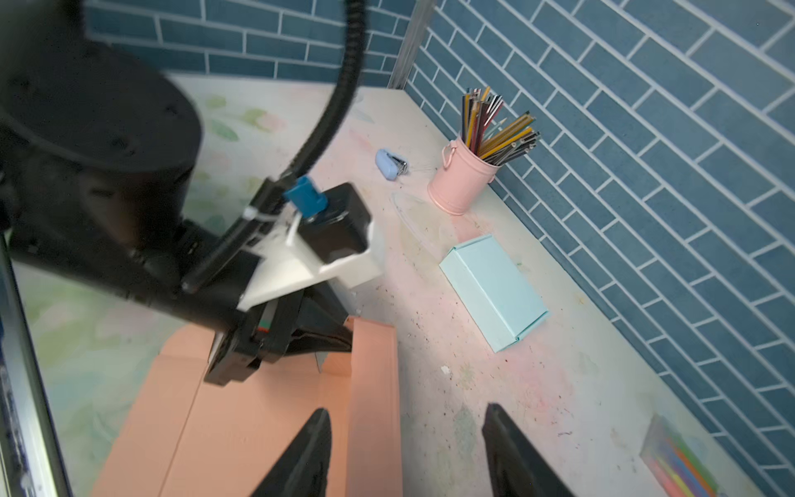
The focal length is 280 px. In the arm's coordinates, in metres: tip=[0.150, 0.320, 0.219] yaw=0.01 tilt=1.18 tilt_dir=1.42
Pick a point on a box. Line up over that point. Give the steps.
Box: pixel (202, 440)
Where the gripper would land: (310, 473)
Error right in the picture ≈ -0.090 m
Error up in the picture ≈ 0.018 m
Picture right, in the arm's axes = (cos(yaw), sin(yaw)) = (cos(0.01), sin(0.01)) = (1.000, 0.010)
Picture up, in the arm's axes = (-sin(yaw), cos(yaw)) = (-0.010, 1.000)
Move = error right · picture right + error up · picture up = -0.090 · (1.000, 0.010) + 0.018 · (-0.010, 1.000) = (-0.090, 0.017) m
Goal = tip + move = (0.150, 0.320) + (-0.090, 0.017) = (0.060, 0.337) m
Distance to move = √((-0.090)² + 0.017²) = 0.092 m
Lined up before the move (within 0.02 m)? 0.092 ≥ 0.02, so no
